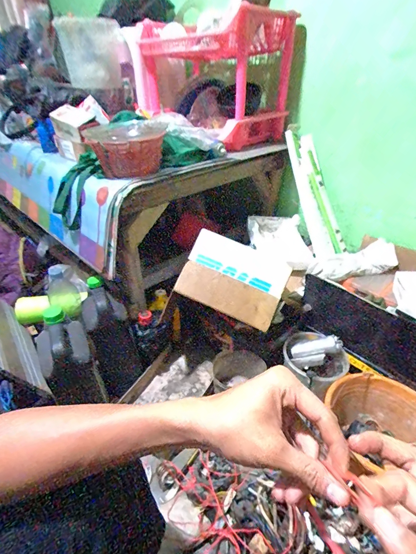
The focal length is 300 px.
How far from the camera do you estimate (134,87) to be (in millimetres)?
1098

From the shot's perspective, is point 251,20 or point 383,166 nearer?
point 251,20

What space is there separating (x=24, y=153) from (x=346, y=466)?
4.753 feet

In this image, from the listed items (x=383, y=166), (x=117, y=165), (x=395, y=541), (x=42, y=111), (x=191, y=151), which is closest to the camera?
(x=395, y=541)

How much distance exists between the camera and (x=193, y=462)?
2.438 feet

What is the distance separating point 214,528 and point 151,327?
49.8cm

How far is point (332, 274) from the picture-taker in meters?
0.95

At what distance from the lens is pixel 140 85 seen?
1103mm

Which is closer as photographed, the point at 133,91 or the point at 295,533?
the point at 295,533

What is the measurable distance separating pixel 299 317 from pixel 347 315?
5.04 inches

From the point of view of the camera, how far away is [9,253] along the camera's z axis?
1.07m

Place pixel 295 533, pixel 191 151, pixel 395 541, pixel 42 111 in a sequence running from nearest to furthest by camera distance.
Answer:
1. pixel 395 541
2. pixel 295 533
3. pixel 191 151
4. pixel 42 111

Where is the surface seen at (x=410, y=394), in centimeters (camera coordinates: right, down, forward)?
(49.2, 28.7, 72.6)

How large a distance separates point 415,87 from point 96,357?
1126mm

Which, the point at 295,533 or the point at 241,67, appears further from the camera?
the point at 241,67

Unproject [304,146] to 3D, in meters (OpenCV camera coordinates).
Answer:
(0.323, -0.435, 0.995)

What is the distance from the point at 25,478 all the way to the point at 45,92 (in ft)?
3.51

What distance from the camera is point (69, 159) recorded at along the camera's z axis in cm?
100.2

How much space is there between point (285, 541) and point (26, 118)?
139.6 cm

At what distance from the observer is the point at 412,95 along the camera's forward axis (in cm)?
81.4

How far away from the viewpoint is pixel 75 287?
1068mm

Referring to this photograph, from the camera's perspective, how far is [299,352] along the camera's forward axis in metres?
0.86

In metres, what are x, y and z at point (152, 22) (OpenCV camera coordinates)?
(-0.187, -0.858, 1.003)
